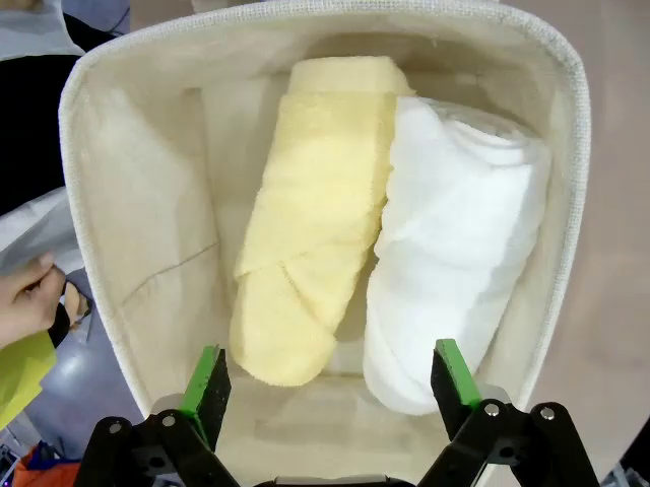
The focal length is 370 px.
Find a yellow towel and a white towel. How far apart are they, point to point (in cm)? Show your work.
Yellow towel: at (310, 218), depth ≈ 19.7 cm
White towel: at (457, 244), depth ≈ 17.2 cm
Difference across the image ≈ 7.4 cm
Depth difference = 19.7 − 17.2 = 2.5 cm
Distance = √(difference across the image² + depth difference²) = √(7.4² + 2.5²) = 7.8 cm
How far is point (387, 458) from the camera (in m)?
0.25
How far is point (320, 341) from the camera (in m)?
0.23
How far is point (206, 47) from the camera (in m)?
0.14
